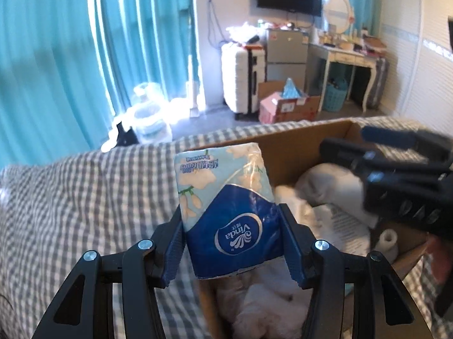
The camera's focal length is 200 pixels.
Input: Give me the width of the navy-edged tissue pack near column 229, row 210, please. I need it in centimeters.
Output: about 4.9cm
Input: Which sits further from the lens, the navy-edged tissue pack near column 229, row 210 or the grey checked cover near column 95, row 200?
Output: the grey checked cover
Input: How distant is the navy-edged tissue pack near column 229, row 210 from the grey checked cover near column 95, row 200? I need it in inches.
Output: about 10.9in
